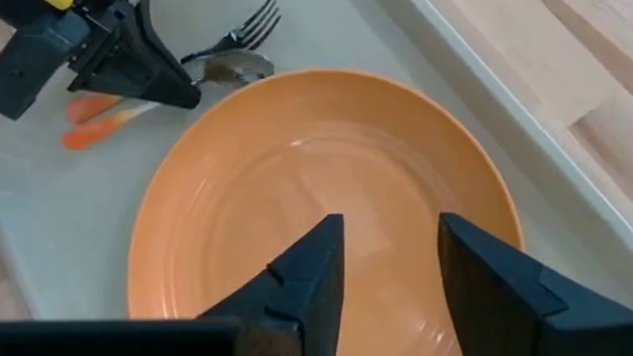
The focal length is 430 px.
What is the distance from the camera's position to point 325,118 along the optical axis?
29.5 centimetres

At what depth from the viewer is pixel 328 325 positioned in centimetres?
8.1

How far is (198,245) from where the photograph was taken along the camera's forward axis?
1.022 feet

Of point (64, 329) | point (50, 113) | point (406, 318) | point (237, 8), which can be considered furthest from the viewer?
point (50, 113)

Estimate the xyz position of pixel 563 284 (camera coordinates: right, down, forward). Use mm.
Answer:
(40, 17, 66)

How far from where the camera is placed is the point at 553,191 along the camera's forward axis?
0.24 meters

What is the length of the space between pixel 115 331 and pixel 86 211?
35.4cm

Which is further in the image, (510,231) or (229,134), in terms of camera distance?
(229,134)

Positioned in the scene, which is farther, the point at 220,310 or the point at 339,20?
the point at 339,20

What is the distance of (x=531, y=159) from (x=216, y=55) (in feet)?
0.79

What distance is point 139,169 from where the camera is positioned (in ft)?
1.12

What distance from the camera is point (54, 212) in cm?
36.0

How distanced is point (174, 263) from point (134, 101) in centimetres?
13.1

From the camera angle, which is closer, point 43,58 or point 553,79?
point 43,58

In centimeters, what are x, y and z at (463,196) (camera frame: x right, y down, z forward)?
(8.7, 1.1, 24.5)

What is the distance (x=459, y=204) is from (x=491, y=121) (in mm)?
60

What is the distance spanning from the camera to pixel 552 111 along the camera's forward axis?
10.20 inches

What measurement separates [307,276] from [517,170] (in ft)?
0.74

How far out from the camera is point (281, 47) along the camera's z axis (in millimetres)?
322

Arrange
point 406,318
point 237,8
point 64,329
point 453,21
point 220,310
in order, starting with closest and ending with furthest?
point 64,329 < point 220,310 < point 406,318 < point 453,21 < point 237,8

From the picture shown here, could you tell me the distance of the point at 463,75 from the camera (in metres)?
0.26

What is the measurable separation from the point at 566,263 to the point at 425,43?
0.542 feet

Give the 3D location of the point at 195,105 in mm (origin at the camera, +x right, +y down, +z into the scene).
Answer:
(-89, -54, 324)
